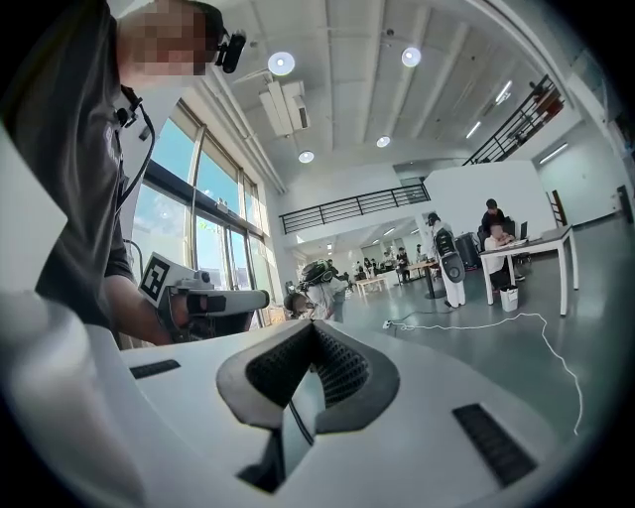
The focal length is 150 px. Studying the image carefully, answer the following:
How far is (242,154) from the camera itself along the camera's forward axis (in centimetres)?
335.8

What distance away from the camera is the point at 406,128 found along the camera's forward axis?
4872mm

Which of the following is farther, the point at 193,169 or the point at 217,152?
the point at 217,152

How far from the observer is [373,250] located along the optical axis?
7227mm

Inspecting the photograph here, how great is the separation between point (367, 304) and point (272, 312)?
8.188 ft

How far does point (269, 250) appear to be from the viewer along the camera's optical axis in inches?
170.28

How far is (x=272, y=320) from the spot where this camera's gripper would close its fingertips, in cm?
379.4

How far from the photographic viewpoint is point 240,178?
373.4cm

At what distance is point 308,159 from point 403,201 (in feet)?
13.234

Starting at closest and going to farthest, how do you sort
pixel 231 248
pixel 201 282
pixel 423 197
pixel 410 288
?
pixel 201 282, pixel 231 248, pixel 410 288, pixel 423 197

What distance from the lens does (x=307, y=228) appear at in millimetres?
5538

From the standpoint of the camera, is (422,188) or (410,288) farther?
(422,188)

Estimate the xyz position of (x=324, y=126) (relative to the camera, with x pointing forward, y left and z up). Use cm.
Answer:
(451.1, -35.4, 444.2)

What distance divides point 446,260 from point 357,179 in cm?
488.6

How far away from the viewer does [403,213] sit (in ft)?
17.128

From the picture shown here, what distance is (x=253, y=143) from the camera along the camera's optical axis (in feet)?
11.106

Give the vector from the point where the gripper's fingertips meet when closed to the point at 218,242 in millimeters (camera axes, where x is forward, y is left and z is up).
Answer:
(2318, 1720, 181)

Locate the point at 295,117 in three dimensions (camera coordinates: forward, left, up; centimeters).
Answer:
(338.7, 55.8, 370.9)

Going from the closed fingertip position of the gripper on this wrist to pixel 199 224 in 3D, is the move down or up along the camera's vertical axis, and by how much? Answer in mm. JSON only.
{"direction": "up", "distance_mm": 450}

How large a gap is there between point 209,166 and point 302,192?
3740 millimetres

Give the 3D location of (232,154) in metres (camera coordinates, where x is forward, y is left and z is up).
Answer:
(3.246, 2.153, 2.497)

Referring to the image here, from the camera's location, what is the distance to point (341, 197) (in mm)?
5631

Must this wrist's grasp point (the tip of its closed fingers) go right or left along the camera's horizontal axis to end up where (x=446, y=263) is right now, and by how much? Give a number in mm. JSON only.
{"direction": "right", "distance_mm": 2020}

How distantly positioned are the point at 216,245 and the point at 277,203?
378.0cm

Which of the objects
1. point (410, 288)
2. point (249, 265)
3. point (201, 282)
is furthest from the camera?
point (410, 288)

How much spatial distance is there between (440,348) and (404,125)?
7.680m

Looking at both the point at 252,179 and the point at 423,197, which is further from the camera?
the point at 423,197
